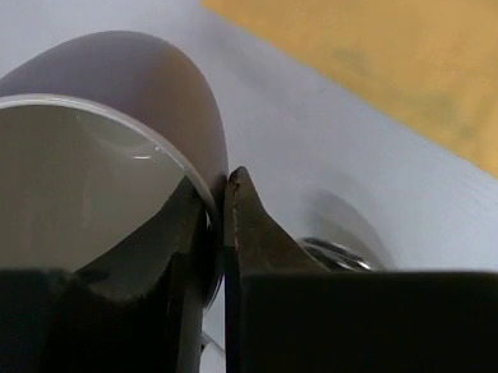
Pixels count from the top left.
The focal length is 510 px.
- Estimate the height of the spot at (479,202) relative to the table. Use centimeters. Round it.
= 0
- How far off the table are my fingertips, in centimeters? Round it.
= 11
